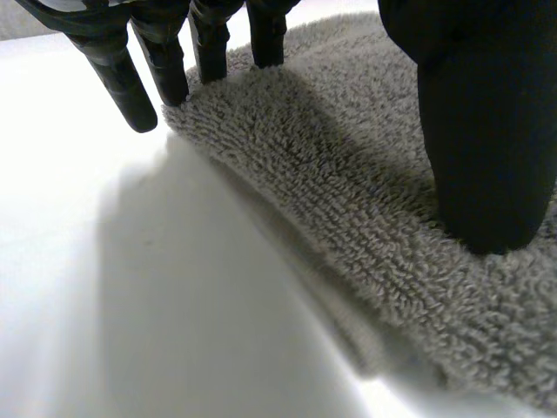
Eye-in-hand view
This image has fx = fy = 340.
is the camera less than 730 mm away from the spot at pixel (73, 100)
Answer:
yes
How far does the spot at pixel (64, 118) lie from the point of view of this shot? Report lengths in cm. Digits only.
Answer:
36.2
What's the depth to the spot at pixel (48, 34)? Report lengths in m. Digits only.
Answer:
0.536
